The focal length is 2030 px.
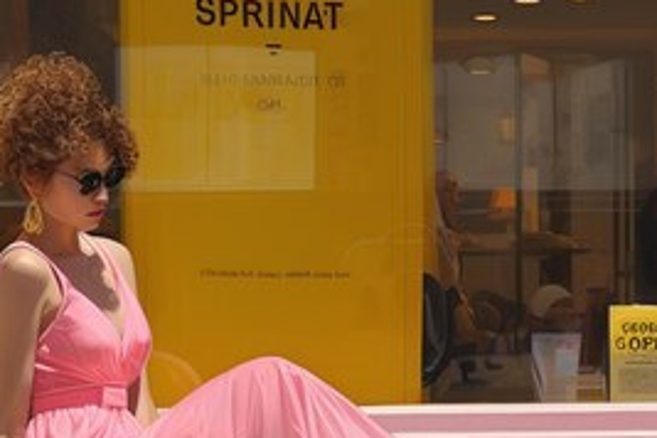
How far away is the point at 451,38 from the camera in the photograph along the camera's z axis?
6.65 metres

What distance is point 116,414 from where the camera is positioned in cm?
588

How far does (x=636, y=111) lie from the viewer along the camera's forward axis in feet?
21.5

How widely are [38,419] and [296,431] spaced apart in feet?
2.74

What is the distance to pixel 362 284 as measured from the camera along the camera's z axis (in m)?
6.59

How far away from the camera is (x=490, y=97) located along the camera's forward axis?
21.7ft

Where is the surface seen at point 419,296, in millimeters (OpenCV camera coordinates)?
(295, 252, 6591)

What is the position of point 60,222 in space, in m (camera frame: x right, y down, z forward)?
(-0.79, 0.01, 5.99)

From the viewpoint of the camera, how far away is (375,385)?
6547mm

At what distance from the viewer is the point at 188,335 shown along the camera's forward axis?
21.6 feet

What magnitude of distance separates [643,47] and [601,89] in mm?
188

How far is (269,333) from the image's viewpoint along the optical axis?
21.6 ft

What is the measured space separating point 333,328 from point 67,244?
1.00 metres

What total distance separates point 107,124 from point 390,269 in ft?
3.71

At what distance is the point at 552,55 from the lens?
6.54 metres

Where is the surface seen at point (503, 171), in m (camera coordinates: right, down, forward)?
(0.57, -0.16, 6.61)

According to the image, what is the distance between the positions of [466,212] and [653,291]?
66 centimetres

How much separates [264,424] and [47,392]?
0.74 metres
